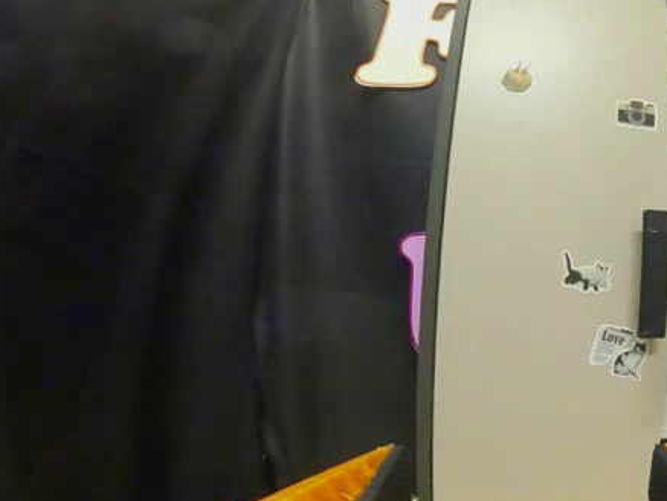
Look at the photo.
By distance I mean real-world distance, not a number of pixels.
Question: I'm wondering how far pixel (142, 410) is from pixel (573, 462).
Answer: ~59.6 cm

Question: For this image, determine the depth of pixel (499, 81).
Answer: ~48.1 cm

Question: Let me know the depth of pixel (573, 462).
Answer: ~43.1 cm

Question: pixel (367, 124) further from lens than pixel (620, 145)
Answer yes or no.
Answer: yes

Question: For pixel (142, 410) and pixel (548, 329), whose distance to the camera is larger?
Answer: pixel (142, 410)

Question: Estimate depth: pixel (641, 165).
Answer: ~42.8 cm

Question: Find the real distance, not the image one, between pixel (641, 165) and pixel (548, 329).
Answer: ~22.3 cm

